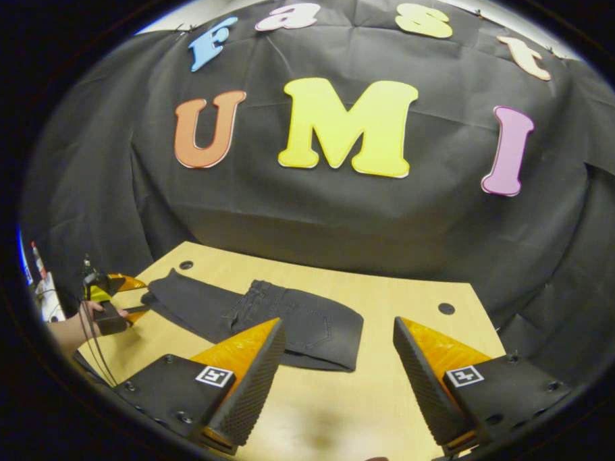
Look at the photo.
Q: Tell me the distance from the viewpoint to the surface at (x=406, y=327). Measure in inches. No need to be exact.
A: 4 in
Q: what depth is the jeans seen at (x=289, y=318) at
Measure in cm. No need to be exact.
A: 43 cm
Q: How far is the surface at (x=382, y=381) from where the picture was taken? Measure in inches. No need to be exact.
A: 13 in
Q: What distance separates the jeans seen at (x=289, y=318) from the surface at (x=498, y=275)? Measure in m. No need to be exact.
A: 0.75 m
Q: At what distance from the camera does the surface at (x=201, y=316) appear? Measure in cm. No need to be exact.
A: 46 cm
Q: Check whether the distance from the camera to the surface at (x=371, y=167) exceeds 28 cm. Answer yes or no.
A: yes
